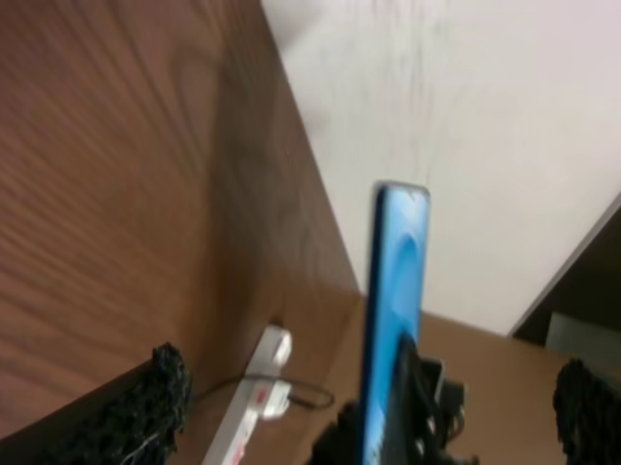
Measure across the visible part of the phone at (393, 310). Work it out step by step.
Physical span ≈ 13.8 cm
Opposite edges: (384, 433), (403, 183)
Apparent span = √((403 − 384)² + (433 − 183)²) = 251 px
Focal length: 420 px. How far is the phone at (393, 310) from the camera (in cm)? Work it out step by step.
Distance = focal length × physical span ÷ apparent span = 420 × 13.8 ÷ 251 = 23.1 cm
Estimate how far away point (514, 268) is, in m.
0.646
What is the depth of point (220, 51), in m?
0.331
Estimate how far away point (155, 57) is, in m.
0.275
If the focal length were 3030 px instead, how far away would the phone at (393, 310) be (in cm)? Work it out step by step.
Distance = focal length × physical span ÷ apparent span = 3030 × 13.8 ÷ 251 = 166.6 cm
